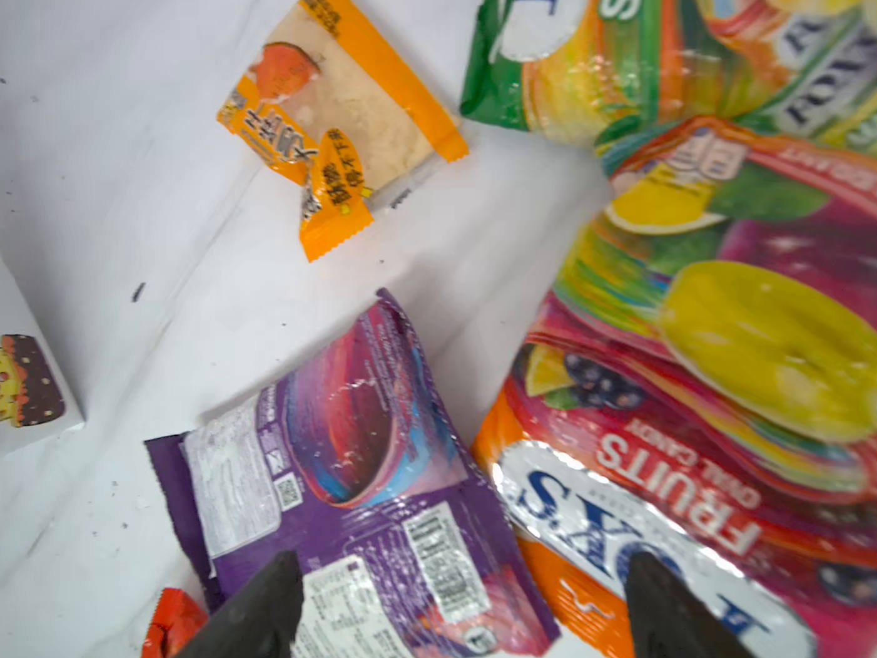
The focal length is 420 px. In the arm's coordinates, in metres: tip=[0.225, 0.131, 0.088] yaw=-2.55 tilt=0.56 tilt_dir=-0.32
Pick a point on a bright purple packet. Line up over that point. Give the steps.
Bright purple packet: pixel (335, 471)
Going straight down, the gripper lands at: (512, 482)
Offset right in the image ~ -0.067 m
Offset up in the image ~ -0.001 m
Image right, in the arm's axes = (cos(yaw), sin(yaw)) = (cos(-2.55), sin(-2.55)) = (-0.830, -0.558)
Image up, in the arm's axes = (-sin(yaw), cos(yaw)) = (0.558, -0.830)
Move = offset right * image right + offset up * image up = -0.067 * (-0.830, -0.558) + (-0.001) * (0.558, -0.830) = (0.055, 0.038) m
Target = tip + move = (0.225, 0.131) + (0.055, 0.038) = (0.280, 0.169) m
Distance to move = sqrt(0.055**2 + 0.038**2) = 0.067 m
Lined up already (within 0.02 m)? 0.067 >= 0.02, so no
